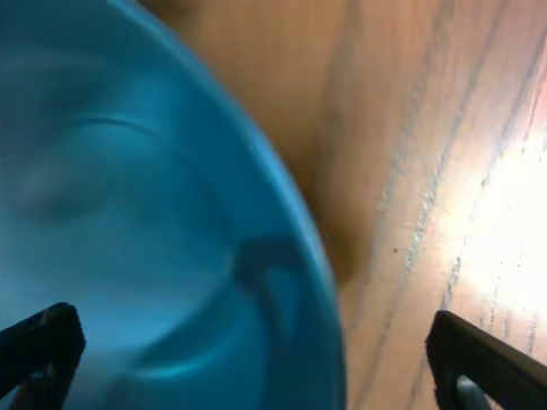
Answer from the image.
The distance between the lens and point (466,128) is 4.3 inches.
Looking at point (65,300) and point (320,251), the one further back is point (65,300).
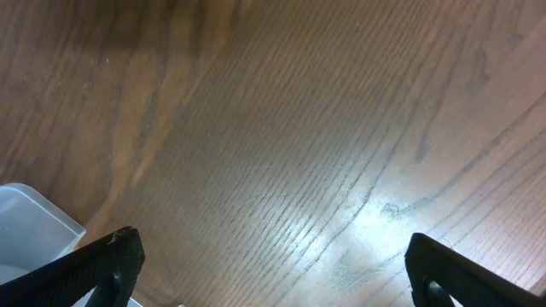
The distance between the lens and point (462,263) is 2.8 inches.
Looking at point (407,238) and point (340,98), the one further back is point (407,238).
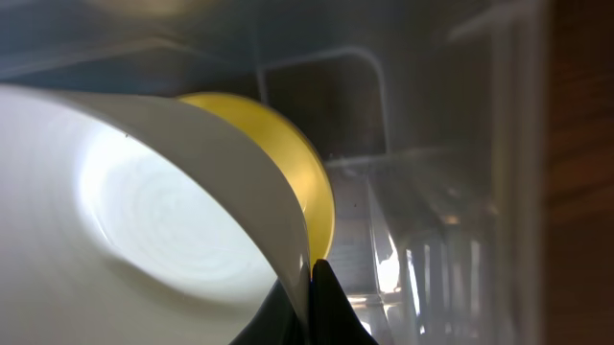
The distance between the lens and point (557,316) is 8.5 inches.
